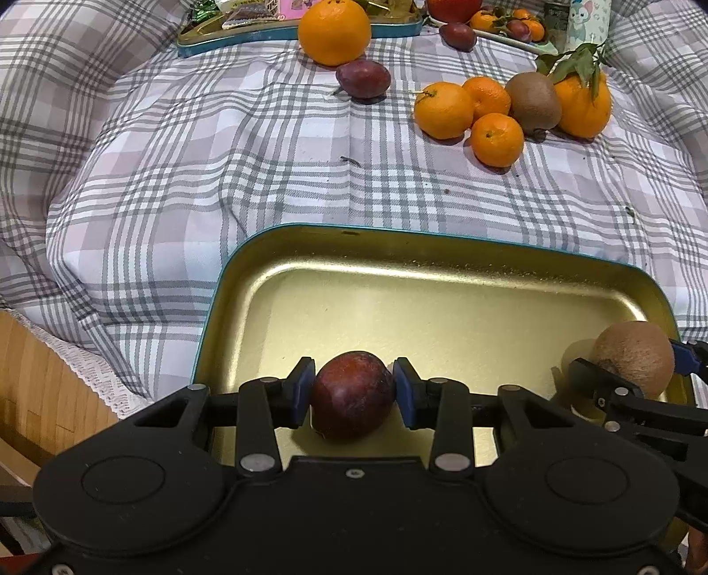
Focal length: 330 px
### distance from camera to the dark red plum located at (352,395) (cm)?
That's 12.6 cm.

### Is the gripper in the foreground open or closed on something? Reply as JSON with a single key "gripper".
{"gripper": "closed on something"}

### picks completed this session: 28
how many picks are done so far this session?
28 picks

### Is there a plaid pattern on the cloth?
Yes, the cloth has a plaid pattern.

### Under 20 cm from the camera, the held kiwi located at (634,358)? Answer yes or no.
Yes.

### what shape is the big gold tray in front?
Rectangular with rounded corners

